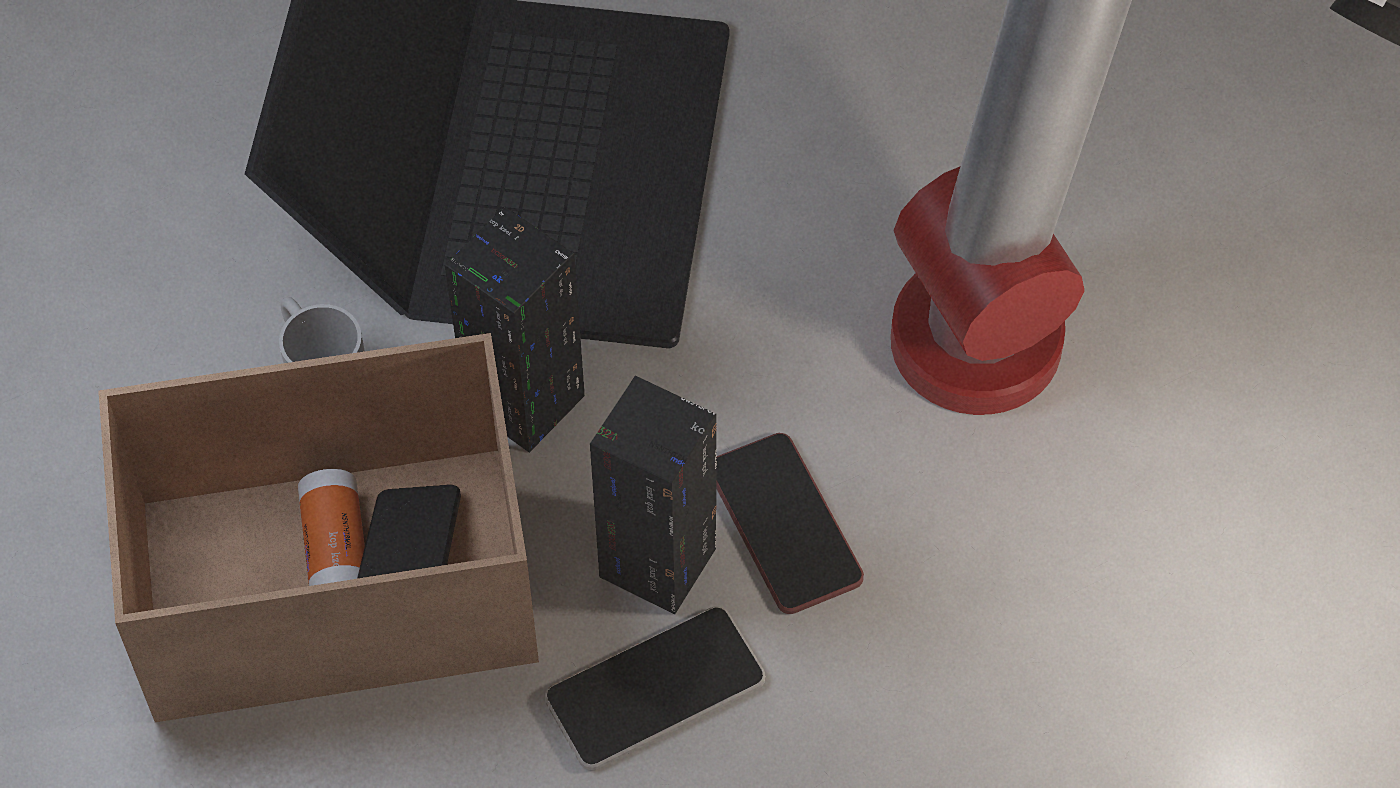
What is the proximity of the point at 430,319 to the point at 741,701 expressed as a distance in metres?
0.435

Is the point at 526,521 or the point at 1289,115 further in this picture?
the point at 1289,115

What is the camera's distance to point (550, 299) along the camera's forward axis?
7.109 ft

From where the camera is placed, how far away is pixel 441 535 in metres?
2.216

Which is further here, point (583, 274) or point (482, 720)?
point (583, 274)

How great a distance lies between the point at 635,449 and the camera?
206.2cm

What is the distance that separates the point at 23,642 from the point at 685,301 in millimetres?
609

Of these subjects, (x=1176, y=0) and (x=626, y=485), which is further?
(x=1176, y=0)

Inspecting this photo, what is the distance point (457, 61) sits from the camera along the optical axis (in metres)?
2.493

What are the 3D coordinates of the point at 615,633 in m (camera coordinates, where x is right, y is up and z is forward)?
(-0.067, -0.189, 2.220)

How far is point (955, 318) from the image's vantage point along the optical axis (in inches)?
87.20

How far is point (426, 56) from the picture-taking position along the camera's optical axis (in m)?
2.451

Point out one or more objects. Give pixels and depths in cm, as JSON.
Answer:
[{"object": "box", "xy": [655, 493], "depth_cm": 207.5}]

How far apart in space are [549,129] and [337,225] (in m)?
0.249

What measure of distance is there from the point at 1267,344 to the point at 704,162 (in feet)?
1.653

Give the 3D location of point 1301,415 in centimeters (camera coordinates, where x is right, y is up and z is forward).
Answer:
(49.5, -1.8, 232.2)

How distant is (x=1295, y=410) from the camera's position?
2.325m

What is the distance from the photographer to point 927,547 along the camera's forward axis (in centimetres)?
225.9
